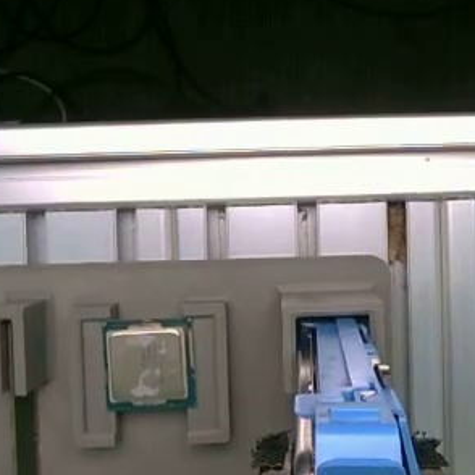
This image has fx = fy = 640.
Tell me the width of the processor chip at (149, 374) in the real world. Use centimetres. Number only.
3.4
What's the distance to the processor chip at (149, 374) from the camera position? Use centimetres. Number only.
26.2
